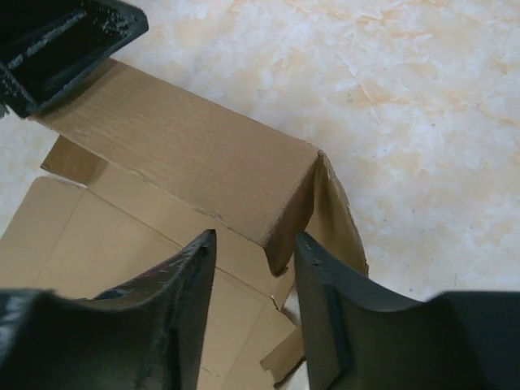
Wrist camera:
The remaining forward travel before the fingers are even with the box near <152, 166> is 3.1 cm.
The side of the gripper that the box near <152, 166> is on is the left.
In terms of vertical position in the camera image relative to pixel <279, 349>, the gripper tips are further up.
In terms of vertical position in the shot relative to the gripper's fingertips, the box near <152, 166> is further up.
